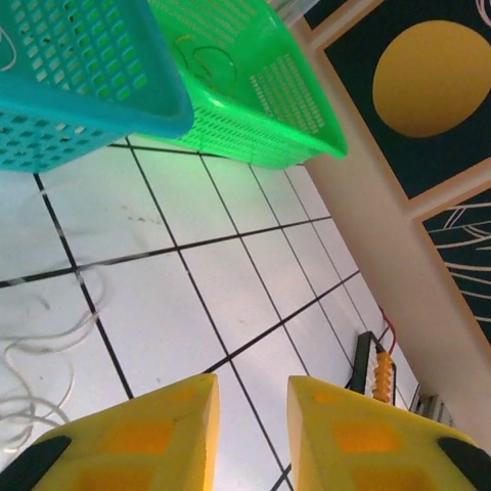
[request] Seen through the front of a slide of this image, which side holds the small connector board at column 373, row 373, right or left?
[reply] Right
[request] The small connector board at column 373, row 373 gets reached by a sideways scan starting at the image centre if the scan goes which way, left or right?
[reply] Right
